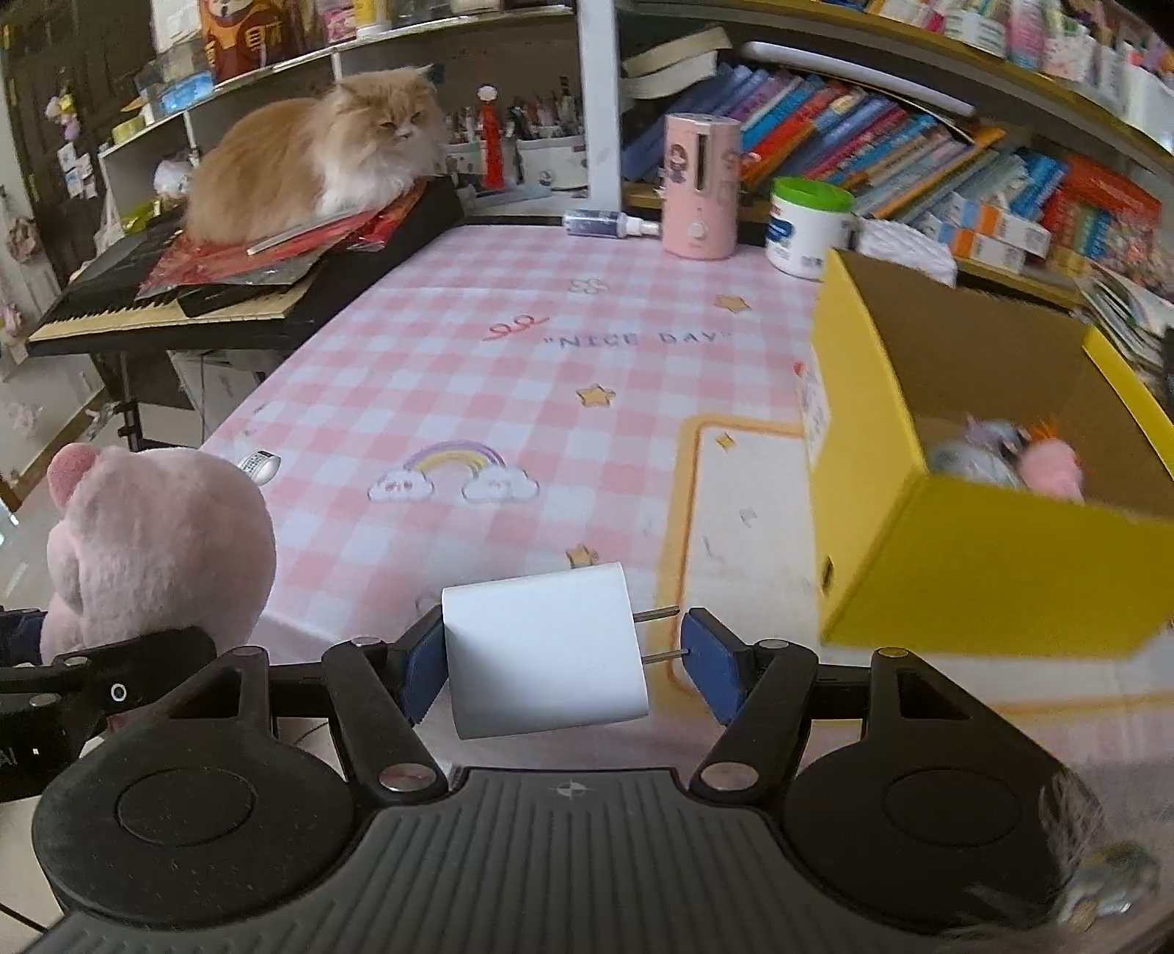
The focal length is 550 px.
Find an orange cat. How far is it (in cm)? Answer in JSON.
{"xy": [322, 150], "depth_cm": 53.0}
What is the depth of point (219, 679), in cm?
7.2
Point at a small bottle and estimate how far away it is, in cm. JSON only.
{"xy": [608, 223], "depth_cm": 59.9}
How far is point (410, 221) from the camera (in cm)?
60.2
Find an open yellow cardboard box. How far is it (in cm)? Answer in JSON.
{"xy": [976, 573], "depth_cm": 17.7}
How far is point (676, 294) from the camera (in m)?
0.499
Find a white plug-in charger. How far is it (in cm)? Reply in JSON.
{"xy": [543, 649], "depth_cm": 12.4}
